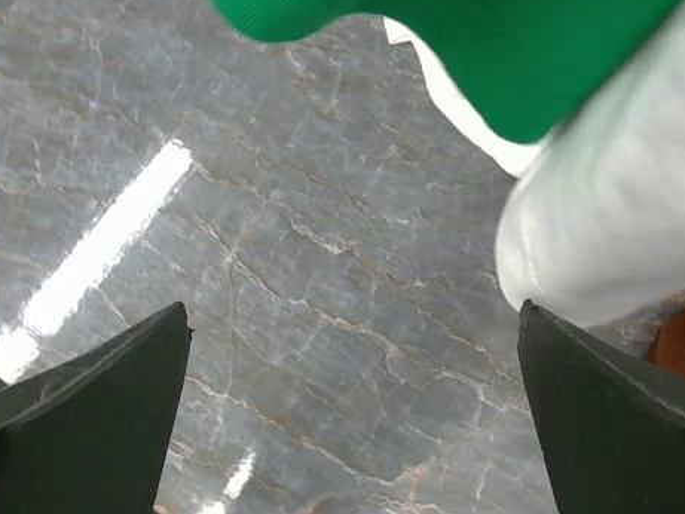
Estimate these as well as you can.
nearer the camera, point 153,473 or point 436,135 ... point 153,473
est. distance point 153,473 to point 436,135 (cm) ... 27.1
camera-to-point 519,495 distance (cm) ... 34.0
distance from camera to point 543,354 (cm) ... 13.1
viewer distance to point 45,173 (cm) ... 34.3
depth of point 459,155 (cm) ... 34.9
3D distance between point 519,495 and point 543,354 (cm) ... 24.7
